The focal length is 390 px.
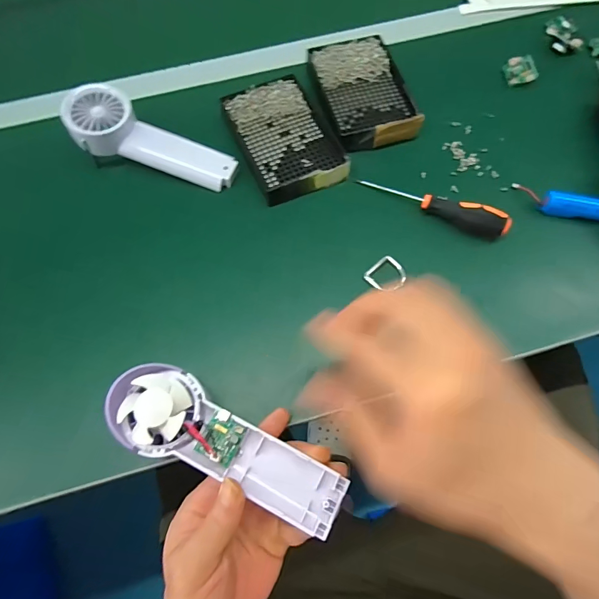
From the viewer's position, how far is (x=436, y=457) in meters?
0.178

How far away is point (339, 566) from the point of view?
395mm

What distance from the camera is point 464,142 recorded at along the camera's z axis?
41.4 centimetres

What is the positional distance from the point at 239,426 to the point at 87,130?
31.1 centimetres

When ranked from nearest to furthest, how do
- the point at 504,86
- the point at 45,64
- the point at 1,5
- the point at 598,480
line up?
the point at 598,480 → the point at 504,86 → the point at 1,5 → the point at 45,64

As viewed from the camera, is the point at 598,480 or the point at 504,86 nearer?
the point at 598,480

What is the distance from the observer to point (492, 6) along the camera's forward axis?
0.501 metres

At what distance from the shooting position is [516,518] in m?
0.182

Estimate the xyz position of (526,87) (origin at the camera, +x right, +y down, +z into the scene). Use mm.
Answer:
(257, -241, 442)

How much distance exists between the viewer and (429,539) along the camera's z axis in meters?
0.399

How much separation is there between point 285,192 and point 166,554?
0.308 m

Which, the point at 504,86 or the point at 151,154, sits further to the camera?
the point at 504,86

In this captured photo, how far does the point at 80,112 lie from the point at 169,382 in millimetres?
290

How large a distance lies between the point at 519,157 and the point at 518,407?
1.050 feet

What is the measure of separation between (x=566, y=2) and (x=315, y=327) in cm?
57.4

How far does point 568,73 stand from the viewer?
441 mm

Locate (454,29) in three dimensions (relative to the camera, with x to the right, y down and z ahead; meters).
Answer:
(0.194, -0.339, 0.488)

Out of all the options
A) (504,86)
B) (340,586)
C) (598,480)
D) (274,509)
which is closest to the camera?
(598,480)

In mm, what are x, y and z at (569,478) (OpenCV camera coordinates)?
(126, 83, 182)

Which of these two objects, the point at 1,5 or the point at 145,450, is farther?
the point at 1,5

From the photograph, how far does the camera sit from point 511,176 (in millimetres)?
397

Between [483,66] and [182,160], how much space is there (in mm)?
370

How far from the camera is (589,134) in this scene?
40.7 centimetres
